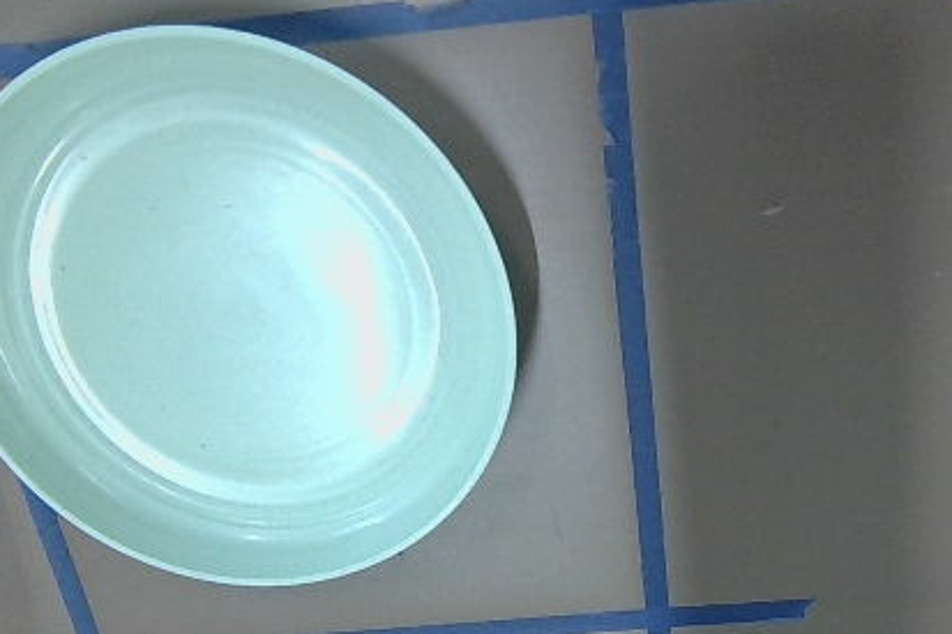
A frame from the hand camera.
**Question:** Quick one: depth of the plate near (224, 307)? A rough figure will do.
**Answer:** 38 cm

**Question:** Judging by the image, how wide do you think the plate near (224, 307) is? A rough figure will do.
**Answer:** 20 cm

